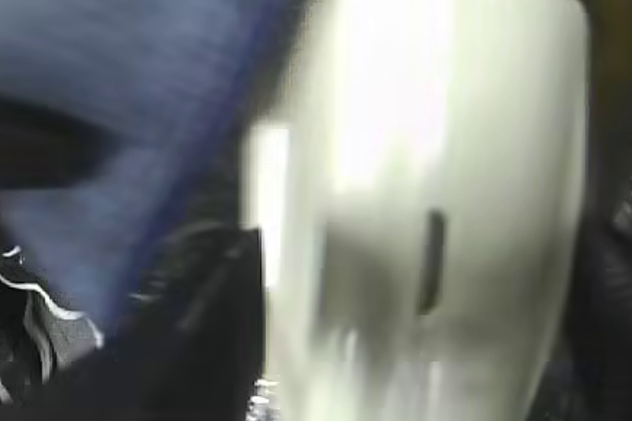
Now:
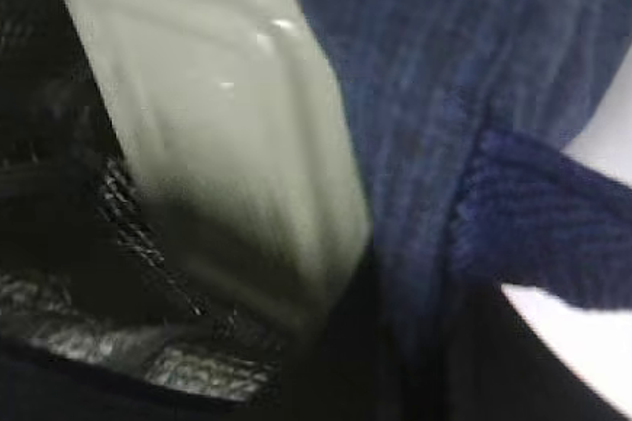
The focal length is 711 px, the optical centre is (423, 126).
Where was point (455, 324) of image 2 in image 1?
on the gripper
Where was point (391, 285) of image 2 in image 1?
on the gripper
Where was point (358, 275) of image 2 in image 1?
on the gripper
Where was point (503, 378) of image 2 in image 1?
on the gripper
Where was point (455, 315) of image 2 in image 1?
on the gripper
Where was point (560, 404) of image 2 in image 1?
on the gripper
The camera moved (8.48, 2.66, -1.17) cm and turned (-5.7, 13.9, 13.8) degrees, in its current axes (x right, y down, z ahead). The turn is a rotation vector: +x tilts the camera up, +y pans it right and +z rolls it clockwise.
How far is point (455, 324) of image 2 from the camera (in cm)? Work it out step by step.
Same point in image 1: it moves with the camera, so can't triangulate
Depth by eye ≈ 8.7 cm
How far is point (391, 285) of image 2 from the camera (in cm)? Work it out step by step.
Same point in image 1: it moves with the camera, so can't triangulate
Depth by eye ≈ 9.4 cm
